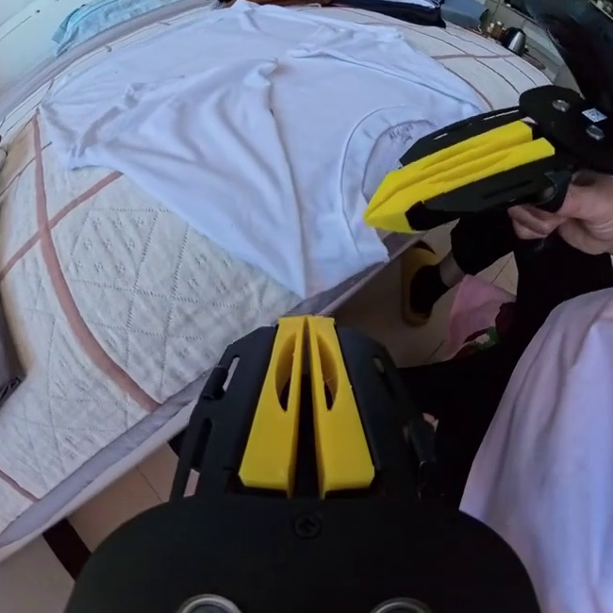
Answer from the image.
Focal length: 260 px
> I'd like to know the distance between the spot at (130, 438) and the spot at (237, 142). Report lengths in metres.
0.277 metres
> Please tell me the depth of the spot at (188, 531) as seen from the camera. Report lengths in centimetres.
4.0 centimetres
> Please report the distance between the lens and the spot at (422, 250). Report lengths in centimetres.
86.0 centimetres
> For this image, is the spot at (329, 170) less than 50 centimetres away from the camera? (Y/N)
Y
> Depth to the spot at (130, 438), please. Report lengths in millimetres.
181 millimetres
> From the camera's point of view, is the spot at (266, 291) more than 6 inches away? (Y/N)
Y
